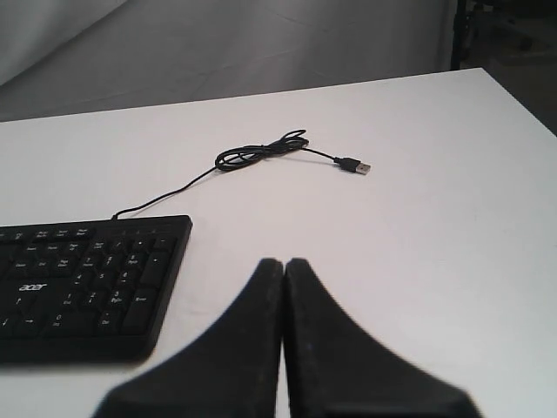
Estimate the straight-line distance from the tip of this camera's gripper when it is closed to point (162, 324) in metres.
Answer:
0.233

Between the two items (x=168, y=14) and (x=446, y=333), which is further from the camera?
(x=168, y=14)

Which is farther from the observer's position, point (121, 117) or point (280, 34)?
point (280, 34)

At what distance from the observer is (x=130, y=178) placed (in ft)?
1.667

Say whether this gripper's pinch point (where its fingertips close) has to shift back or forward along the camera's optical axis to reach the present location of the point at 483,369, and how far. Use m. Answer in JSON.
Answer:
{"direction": "forward", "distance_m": 0.151}

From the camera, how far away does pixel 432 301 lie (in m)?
0.317

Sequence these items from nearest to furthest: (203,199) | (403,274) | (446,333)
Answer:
(446,333)
(403,274)
(203,199)

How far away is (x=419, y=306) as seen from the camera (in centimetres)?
31.4

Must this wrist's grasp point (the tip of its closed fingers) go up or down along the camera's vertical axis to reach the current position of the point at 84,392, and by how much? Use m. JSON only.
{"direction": "down", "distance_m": 0.100}

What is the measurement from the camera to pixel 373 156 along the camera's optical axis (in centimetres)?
49.0

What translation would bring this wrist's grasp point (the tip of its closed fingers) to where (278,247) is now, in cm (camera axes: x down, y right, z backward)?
(1.7, -0.1, -26.4)

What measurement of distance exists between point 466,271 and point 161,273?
0.239 metres

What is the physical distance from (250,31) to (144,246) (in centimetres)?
79.1

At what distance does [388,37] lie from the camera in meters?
1.059

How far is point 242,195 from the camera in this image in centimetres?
45.7

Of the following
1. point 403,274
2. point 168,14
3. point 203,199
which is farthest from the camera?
point 168,14

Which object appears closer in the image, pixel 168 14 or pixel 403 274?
pixel 403 274

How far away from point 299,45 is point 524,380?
0.931 m

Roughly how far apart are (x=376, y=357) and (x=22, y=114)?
1.256 metres

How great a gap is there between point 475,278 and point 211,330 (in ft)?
0.998

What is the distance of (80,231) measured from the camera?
0.397m

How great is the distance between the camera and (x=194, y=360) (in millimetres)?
65

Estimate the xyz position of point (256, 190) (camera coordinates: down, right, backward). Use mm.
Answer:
(-1, -23, -462)

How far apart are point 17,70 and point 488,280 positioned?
3.644ft

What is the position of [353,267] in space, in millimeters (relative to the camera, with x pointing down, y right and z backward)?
(63, 62, -353)

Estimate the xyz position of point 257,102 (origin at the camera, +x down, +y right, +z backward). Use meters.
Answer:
(-0.137, -0.032, -0.656)

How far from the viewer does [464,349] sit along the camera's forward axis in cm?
28.4
